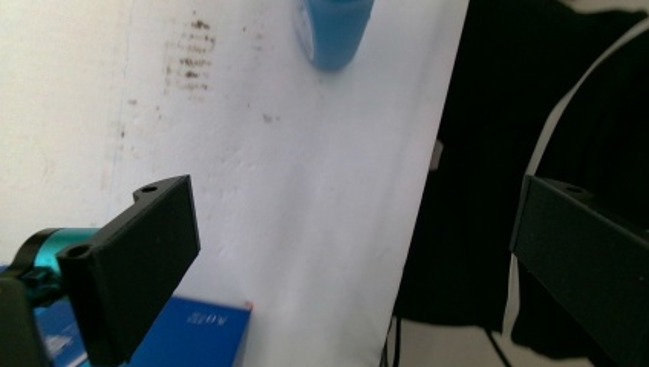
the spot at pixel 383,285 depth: 34 centimetres
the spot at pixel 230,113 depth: 31 centimetres
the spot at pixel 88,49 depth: 30 centimetres
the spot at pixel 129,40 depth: 30 centimetres
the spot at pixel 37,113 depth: 31 centimetres
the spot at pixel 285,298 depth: 34 centimetres
